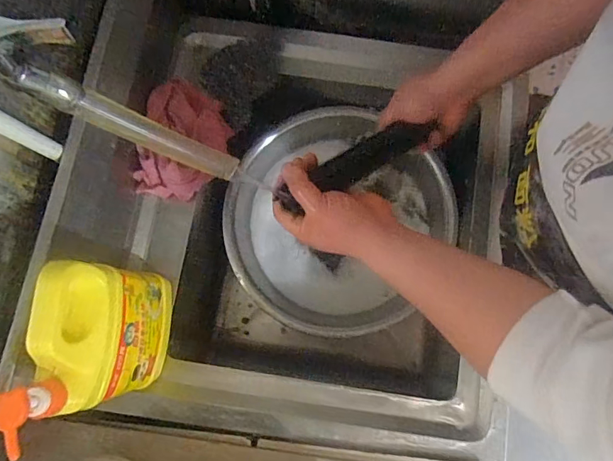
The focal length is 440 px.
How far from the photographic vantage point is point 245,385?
0.608 metres

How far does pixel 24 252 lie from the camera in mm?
562

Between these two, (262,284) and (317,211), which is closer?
(317,211)

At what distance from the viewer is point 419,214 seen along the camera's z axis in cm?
82.6

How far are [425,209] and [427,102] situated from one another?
0.324 meters

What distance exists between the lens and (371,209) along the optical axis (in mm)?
440

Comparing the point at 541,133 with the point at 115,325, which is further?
the point at 115,325

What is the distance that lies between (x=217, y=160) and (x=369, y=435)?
0.421 metres

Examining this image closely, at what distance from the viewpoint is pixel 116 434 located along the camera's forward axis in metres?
0.587

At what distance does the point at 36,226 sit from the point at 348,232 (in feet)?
1.299

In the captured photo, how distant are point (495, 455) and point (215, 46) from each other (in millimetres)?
714

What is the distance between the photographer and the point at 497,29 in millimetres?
460

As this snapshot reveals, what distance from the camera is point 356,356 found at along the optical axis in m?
0.829

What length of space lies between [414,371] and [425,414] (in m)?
0.222

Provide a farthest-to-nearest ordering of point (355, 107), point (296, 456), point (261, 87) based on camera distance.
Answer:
point (355, 107) → point (261, 87) → point (296, 456)

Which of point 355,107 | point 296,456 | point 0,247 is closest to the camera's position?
point 0,247

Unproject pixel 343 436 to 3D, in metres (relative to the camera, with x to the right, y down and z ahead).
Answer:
(0.051, 0.274, 0.598)

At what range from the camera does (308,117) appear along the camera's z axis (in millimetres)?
774

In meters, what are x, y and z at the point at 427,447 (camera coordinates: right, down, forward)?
(0.160, 0.284, 0.580)

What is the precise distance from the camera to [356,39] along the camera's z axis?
696 mm

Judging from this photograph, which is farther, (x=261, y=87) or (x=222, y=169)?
(x=261, y=87)

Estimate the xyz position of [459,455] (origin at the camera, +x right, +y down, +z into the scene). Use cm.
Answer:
(20.2, 29.4, 57.6)

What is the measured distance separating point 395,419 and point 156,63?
0.603 m
